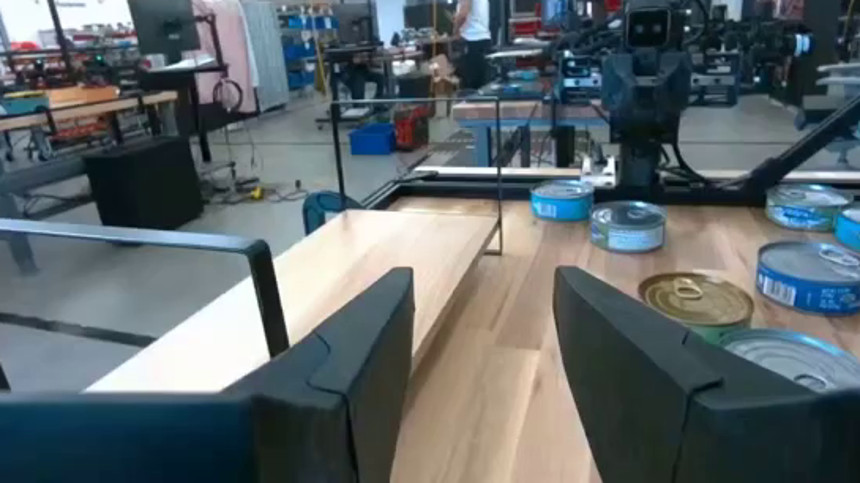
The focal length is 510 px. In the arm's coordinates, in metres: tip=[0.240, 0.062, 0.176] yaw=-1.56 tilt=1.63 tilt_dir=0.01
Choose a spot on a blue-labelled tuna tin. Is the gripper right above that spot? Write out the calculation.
Blue-labelled tuna tin: at (813, 277)
Spot straight below the gripper: below the picture
Offset right in the picture ~ 0.286 m
Offset up in the picture ~ 0.290 m
Picture right, in the arm's axes = (cos(yaw), sin(yaw)) = (cos(-1.56), sin(-1.56)) = (0.011, -1.000)
Picture up, in the arm's axes = (-sin(yaw), cos(yaw)) = (1.000, 0.011)
Move = offset right * picture right + offset up * picture up = 0.286 * (0.011, -1.000) + 0.290 * (1.000, 0.011) = (0.293, -0.283) m
Target = tip + move = (0.240, 0.062) + (0.293, -0.283) = (0.533, -0.221) m
Length of the move = sqrt(0.293**2 + (-0.283)**2) = 0.407 m
Lined up (within 0.02 m)? 0.407 >= 0.02, so no
